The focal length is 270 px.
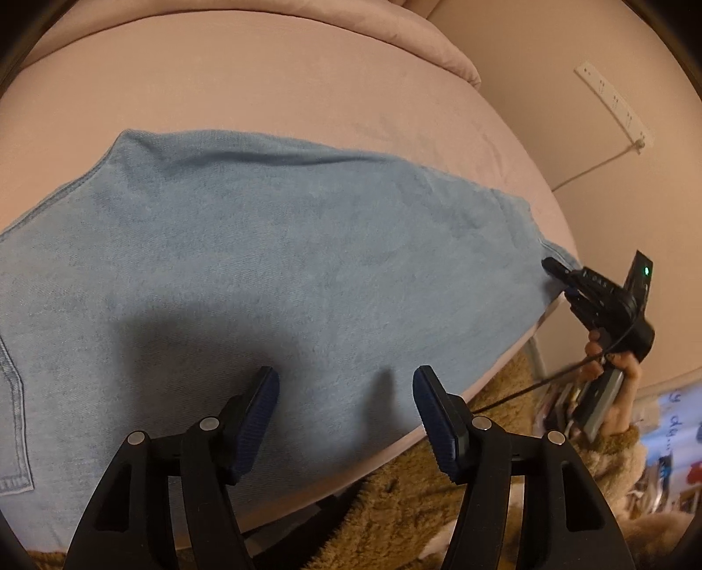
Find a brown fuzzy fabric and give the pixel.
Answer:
[417, 496]

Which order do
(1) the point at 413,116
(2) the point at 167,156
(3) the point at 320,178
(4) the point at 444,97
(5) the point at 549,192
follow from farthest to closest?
(5) the point at 549,192, (4) the point at 444,97, (1) the point at 413,116, (3) the point at 320,178, (2) the point at 167,156

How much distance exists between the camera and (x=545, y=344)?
3.002ft

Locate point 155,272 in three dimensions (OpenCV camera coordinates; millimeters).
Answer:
(-81, -14, 95)

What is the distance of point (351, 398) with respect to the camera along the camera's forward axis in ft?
0.401

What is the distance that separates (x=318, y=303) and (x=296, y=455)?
0.070 meters

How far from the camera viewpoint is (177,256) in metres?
0.102

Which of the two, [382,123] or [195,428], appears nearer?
[195,428]

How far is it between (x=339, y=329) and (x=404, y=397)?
0.161 ft

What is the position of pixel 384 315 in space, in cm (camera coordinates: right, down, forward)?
(1.9, 0.6, 14.4)

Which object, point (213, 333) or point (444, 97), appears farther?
point (444, 97)

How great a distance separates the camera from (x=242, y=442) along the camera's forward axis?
0.072 m

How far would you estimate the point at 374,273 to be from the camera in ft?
0.484

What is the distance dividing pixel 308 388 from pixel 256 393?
31mm

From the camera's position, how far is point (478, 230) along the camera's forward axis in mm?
210

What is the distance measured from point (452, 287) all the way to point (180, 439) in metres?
0.170

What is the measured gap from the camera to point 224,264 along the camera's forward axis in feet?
0.365

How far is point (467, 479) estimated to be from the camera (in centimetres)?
6.4
